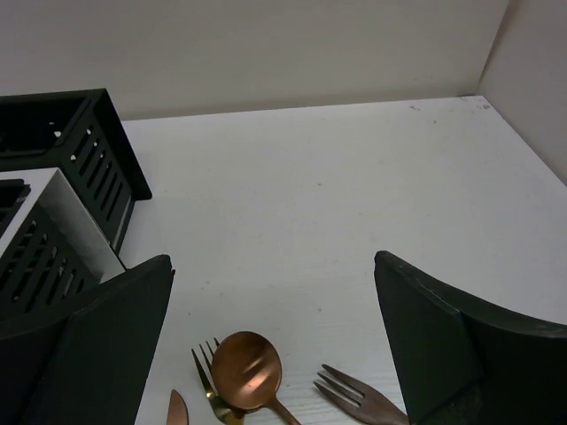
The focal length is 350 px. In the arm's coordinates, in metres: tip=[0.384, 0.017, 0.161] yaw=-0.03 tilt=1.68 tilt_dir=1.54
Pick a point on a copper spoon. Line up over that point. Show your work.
Copper spoon: pixel (246, 363)
Where the gripper would land: (289, 387)
Offset right in the image ≈ -0.029 m
Offset up in the image ≈ 0.010 m
Image right, in the arm's axes = (cos(yaw), sin(yaw)) = (cos(-0.03), sin(-0.03)) = (1.000, -0.030)
Image up, in the arm's axes = (-sin(yaw), cos(yaw)) = (0.030, 1.000)
Move = offset right × image right + offset up × image up = -0.029 × (1.000, -0.030) + 0.010 × (0.030, 1.000) = (-0.029, 0.011) m
New position = tip + move = (0.384, 0.017) + (-0.029, 0.011) = (0.355, 0.028) m
Length of the move = √((-0.029)² + 0.011²) = 0.031 m
Lined up to begin with (within 0.02 m)? 0.031 ≥ 0.02, so no
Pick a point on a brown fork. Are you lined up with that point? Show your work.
Brown fork: pixel (368, 406)
Where the gripper would land: (289, 387)
Offset right in the image ≈ 0.053 m
Offset up in the image ≈ -0.013 m
Image right, in the arm's axes = (cos(yaw), sin(yaw)) = (cos(-0.03), sin(-0.03)) = (1.000, -0.030)
Image up, in the arm's axes = (-sin(yaw), cos(yaw)) = (0.030, 1.000)
Move = offset right × image right + offset up × image up = 0.053 × (1.000, -0.030) + (-0.013) × (0.030, 1.000) = (0.053, -0.015) m
New position = tip + move = (0.384, 0.017) + (0.053, -0.015) = (0.437, 0.002) m
Length of the move = √(0.053² + (-0.015)²) = 0.055 m
Lined up (within 0.02 m)? 0.055 ≥ 0.02, so no
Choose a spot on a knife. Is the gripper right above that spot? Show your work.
Knife: pixel (178, 407)
Where the gripper would land: (289, 387)
Offset right in the image ≈ -0.078 m
Offset up in the image ≈ -0.012 m
Image right, in the arm's axes = (cos(yaw), sin(yaw)) = (cos(-0.03), sin(-0.03)) = (1.000, -0.030)
Image up, in the arm's axes = (-sin(yaw), cos(yaw)) = (0.030, 1.000)
Move = offset right × image right + offset up × image up = -0.078 × (1.000, -0.030) + (-0.012) × (0.030, 1.000) = (-0.078, -0.010) m
New position = tip + move = (0.384, 0.017) + (-0.078, -0.010) = (0.306, 0.007) m
Length of the move = √((-0.078)² + (-0.010)²) = 0.079 m
Lined up (within 0.02 m)? 0.079 ≥ 0.02, so no
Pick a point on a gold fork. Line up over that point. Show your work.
Gold fork: pixel (219, 406)
Where the gripper would land: (289, 387)
Offset right in the image ≈ -0.049 m
Offset up in the image ≈ -0.012 m
Image right, in the arm's axes = (cos(yaw), sin(yaw)) = (cos(-0.03), sin(-0.03)) = (1.000, -0.030)
Image up, in the arm's axes = (-sin(yaw), cos(yaw)) = (0.030, 1.000)
Move = offset right × image right + offset up × image up = -0.049 × (1.000, -0.030) + (-0.012) × (0.030, 1.000) = (-0.049, -0.011) m
New position = tip + move = (0.384, 0.017) + (-0.049, -0.011) = (0.335, 0.006) m
Length of the move = √((-0.049)² + (-0.011)²) = 0.050 m
Lined up to begin with (within 0.02 m)? 0.050 ≥ 0.02, so no
